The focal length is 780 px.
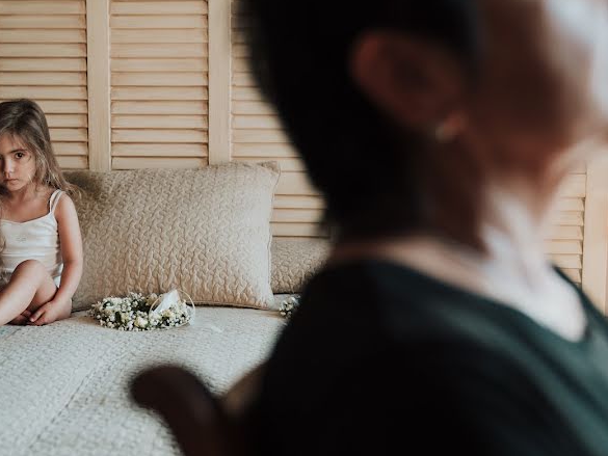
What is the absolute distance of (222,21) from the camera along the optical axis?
9.31 feet

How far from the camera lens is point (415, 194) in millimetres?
469

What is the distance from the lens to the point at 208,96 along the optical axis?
114 inches

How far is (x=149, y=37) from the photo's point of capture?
2.87m

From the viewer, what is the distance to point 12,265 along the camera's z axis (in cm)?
244

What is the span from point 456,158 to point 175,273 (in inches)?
76.9

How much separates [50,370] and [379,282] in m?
1.36

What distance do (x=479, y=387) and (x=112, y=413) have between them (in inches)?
44.0

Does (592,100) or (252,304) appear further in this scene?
(252,304)

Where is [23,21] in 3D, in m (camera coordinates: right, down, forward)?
(-1.05, -0.77, 2.86)

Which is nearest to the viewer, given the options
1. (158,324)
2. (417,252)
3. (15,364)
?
(417,252)

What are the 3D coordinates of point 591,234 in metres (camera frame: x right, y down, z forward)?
(1.01, 0.02, 2.85)

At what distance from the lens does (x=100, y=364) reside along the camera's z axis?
172cm

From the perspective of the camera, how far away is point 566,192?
2840 mm

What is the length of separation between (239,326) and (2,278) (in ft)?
2.74

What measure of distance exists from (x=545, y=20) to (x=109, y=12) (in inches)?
104

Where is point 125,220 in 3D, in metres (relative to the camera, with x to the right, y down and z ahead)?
(-0.57, -0.02, 2.45)

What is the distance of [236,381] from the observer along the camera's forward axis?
1589 mm

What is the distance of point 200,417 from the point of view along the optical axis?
0.48 meters

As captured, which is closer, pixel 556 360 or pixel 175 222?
pixel 556 360

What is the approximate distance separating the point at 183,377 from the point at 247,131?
7.99 feet

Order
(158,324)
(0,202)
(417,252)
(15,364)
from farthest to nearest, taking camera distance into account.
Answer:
(0,202)
(158,324)
(15,364)
(417,252)

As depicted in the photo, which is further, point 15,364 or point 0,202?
point 0,202
